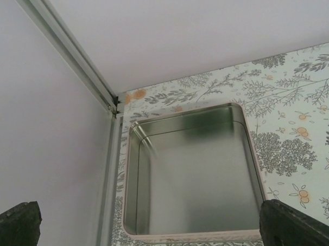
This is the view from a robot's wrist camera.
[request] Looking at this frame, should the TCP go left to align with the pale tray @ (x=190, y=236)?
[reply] no
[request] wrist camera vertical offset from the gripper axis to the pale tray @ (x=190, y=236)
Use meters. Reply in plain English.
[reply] 0.160 metres down in the tool frame.
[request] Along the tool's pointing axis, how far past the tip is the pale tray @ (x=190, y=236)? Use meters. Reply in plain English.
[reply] 0.126 metres ahead.
